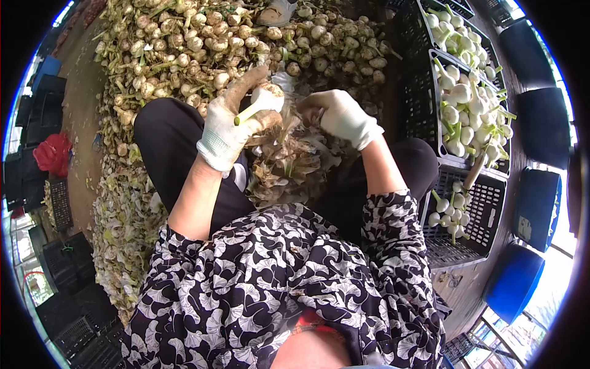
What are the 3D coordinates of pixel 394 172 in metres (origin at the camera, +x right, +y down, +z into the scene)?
(0.159, -0.028, 0.262)

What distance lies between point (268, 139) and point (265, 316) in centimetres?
49.8

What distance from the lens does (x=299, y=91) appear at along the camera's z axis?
1.905 feet

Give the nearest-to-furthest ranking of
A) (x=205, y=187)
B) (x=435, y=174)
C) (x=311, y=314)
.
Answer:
(x=311, y=314) → (x=205, y=187) → (x=435, y=174)

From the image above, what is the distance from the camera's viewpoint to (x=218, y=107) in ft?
0.672

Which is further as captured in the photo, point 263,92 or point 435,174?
point 435,174

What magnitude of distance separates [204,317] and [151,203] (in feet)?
2.112

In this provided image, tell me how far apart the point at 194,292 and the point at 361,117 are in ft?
1.000

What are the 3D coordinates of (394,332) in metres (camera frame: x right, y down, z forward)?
(0.110, 0.151, 0.137)

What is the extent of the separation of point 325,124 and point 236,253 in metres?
0.222

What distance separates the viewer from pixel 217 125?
0.671ft

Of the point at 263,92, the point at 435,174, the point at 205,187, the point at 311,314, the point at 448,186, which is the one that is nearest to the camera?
the point at 311,314

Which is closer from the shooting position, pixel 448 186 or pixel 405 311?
pixel 405 311

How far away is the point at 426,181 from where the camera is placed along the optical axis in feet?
0.955

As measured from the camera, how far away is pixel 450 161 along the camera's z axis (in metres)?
0.321

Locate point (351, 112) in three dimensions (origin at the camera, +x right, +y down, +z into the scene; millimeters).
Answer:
(87, -113, 248)

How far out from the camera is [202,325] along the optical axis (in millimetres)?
129

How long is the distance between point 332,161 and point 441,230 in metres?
0.502

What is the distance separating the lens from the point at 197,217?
0.258 metres

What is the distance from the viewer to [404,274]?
0.210 meters

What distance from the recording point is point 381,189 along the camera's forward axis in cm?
26.9

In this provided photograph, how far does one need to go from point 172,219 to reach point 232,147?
5.93 inches

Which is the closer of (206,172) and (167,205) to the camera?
(206,172)
